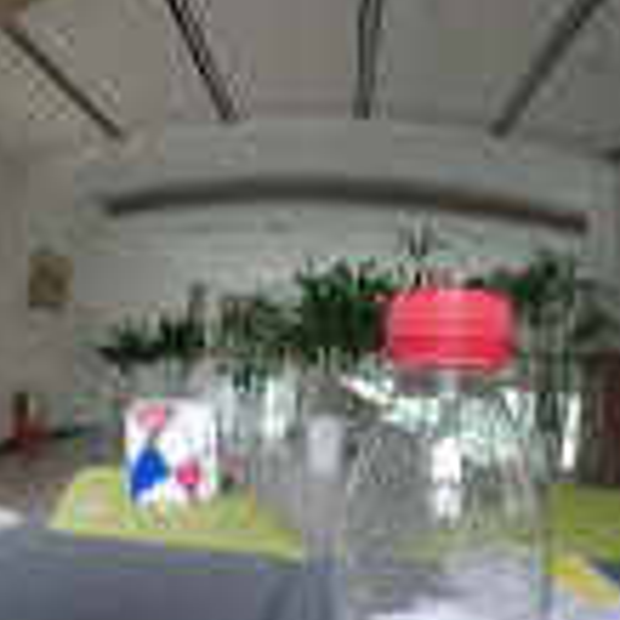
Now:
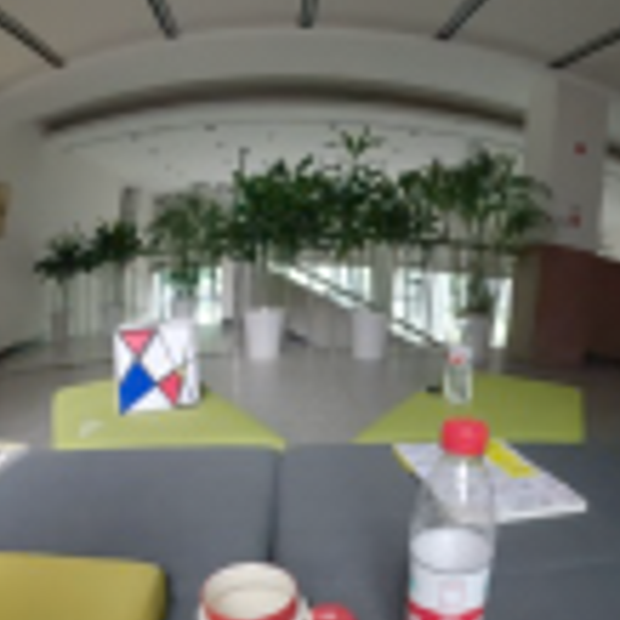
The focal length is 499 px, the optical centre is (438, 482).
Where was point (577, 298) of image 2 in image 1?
out of view
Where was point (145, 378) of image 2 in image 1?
[159, 463]
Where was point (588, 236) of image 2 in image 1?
out of view
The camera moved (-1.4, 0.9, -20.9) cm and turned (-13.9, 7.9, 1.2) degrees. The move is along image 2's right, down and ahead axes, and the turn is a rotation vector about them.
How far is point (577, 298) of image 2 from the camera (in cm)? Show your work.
Match in image 1: out of view, so can't triangulate
Estimated depth ≈ 456.5 cm
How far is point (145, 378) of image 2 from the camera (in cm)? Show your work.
Match in image 1: (159, 463)
Lens distortion: too large to triangulate
Estimated depth ≈ 102.9 cm
